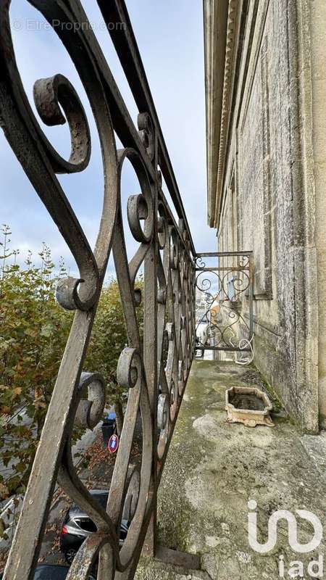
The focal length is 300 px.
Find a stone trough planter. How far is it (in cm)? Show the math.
Position in the image: (248, 406)
Opposite edges: (225, 395), (273, 423)
Span in the image = sqrt((273 - 225)**2 + (423 - 395)**2) = 56 px
True span ~ 38.0 cm
Distance from the camera = focal length * true span / span in the image = 300 * 38.0 / 56 = 203.6 cm
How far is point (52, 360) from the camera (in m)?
3.11
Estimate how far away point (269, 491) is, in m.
1.40
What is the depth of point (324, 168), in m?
1.82
